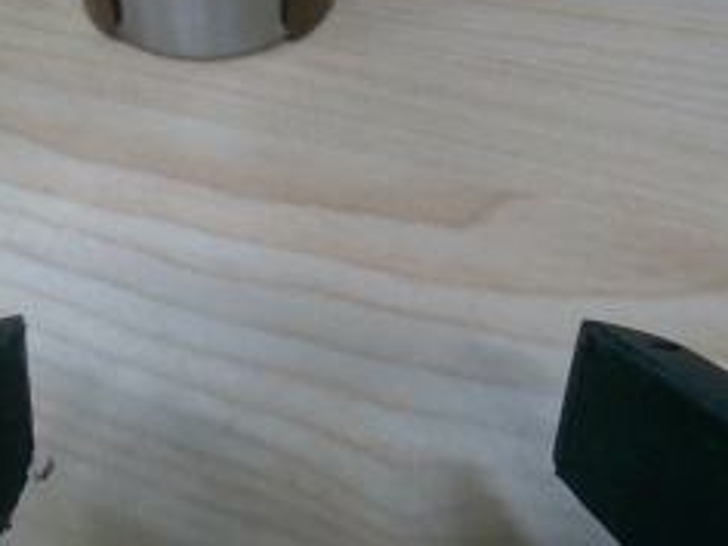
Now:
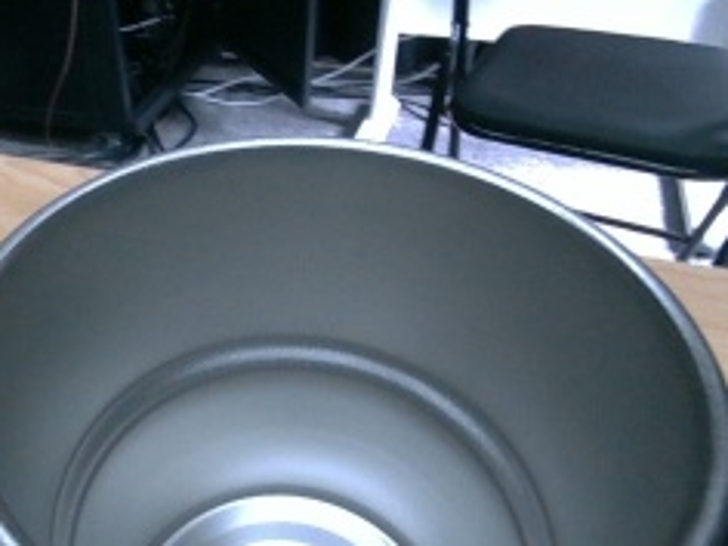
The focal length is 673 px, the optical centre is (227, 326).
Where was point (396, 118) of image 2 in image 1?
out of view
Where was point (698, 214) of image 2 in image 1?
out of view
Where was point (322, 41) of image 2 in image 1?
out of view
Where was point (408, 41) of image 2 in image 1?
out of view
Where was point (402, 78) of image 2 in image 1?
out of view
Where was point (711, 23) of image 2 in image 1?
out of view
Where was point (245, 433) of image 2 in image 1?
out of view
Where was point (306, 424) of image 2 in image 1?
out of view
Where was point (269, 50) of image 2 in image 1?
out of view
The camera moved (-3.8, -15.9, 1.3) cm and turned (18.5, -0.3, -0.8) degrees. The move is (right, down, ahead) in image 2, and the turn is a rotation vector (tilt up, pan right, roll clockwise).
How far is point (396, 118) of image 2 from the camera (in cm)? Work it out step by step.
In image 1: out of view, so can't triangulate
Estimated depth ~ 182.7 cm
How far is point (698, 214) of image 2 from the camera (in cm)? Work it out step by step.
In image 1: out of view, so can't triangulate
Estimated depth ~ 147.0 cm
